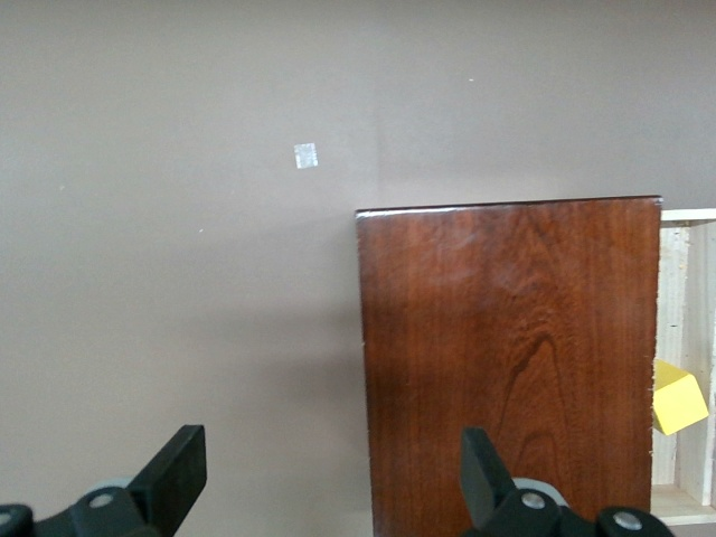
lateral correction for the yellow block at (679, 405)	right
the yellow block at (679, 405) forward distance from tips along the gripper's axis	25.7 cm
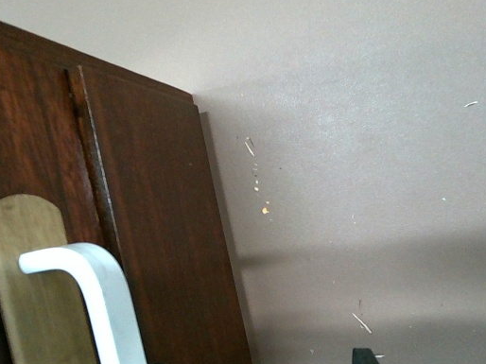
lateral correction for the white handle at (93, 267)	left
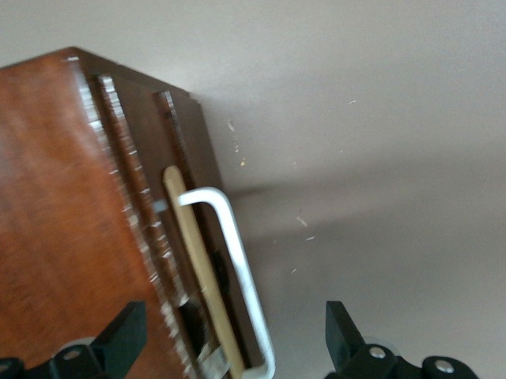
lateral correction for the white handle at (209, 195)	left
